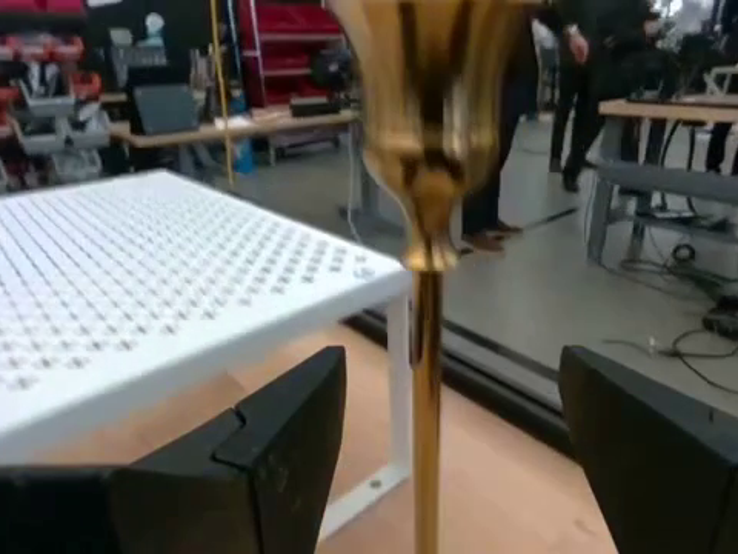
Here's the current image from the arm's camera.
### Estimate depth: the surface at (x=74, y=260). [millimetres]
270

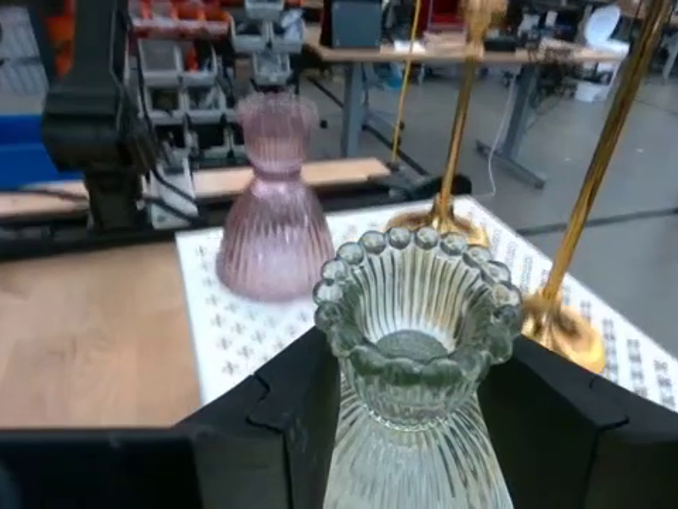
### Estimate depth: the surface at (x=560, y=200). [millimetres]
2646

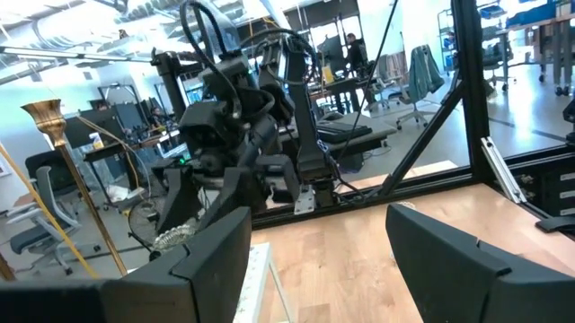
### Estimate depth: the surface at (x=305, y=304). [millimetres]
452

